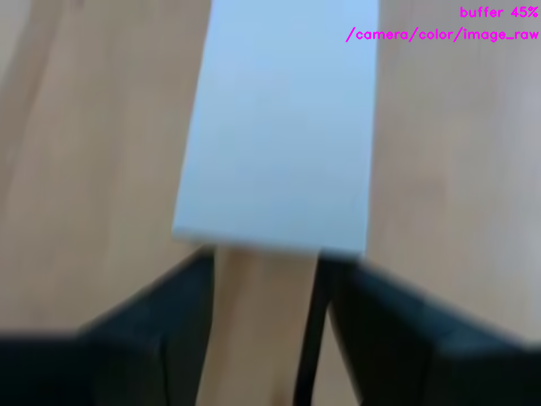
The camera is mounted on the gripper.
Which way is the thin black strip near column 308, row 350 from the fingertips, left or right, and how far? right 1.6 centimeters
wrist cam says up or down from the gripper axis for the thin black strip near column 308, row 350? down
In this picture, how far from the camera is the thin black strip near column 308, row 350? 13.7 centimeters
